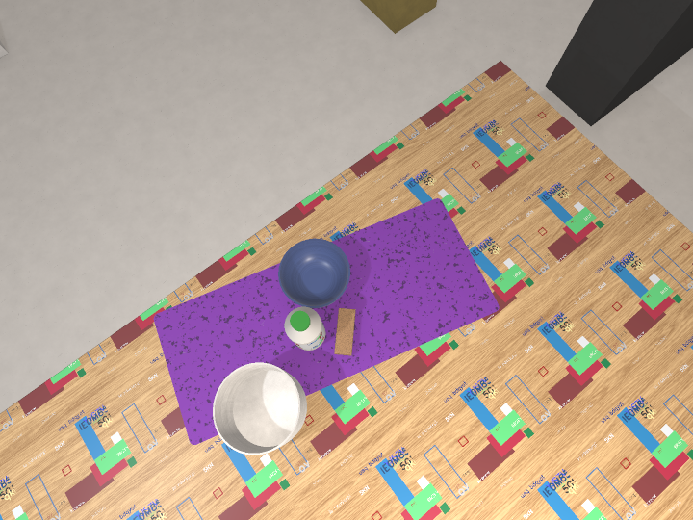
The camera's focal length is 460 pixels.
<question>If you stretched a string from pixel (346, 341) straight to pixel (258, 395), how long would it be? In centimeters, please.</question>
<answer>17.6</answer>
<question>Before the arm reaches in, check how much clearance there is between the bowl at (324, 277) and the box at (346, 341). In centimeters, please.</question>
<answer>1.6</answer>
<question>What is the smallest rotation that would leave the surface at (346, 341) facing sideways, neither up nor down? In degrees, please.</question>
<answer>90</answer>
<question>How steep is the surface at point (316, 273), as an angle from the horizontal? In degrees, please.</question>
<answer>0</answer>
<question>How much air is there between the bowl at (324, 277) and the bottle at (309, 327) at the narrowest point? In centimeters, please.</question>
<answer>0.6</answer>
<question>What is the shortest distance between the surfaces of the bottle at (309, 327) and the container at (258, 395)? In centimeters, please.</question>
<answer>4.5</answer>
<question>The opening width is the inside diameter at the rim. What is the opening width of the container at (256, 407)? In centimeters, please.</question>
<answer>12.6</answer>
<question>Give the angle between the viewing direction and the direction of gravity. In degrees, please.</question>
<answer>18</answer>
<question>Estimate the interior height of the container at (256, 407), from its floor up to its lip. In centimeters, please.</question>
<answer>9.7</answer>
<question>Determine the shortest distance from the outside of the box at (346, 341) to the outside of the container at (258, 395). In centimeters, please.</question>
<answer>7.7</answer>
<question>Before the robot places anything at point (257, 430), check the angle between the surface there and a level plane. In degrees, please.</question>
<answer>0</answer>
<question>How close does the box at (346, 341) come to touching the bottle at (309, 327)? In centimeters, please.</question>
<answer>2.0</answer>
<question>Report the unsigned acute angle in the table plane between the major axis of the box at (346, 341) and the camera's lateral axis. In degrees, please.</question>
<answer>85</answer>
